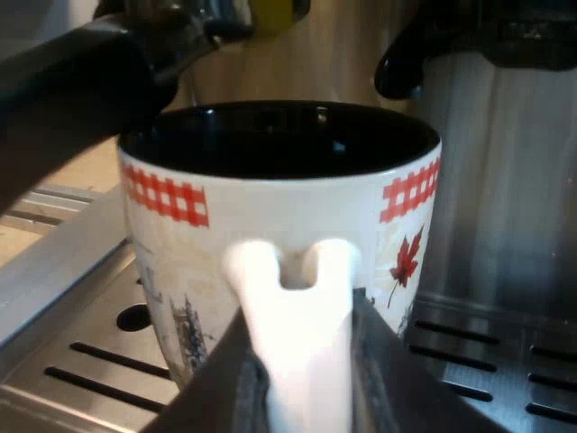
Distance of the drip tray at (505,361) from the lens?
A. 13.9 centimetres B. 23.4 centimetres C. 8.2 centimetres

B

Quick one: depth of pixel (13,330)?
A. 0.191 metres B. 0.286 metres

B

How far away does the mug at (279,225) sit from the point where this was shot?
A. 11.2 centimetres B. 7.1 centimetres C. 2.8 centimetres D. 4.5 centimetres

A

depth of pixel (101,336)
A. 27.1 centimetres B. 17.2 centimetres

A

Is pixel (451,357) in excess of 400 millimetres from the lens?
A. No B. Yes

A

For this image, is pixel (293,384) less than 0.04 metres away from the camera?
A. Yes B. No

B

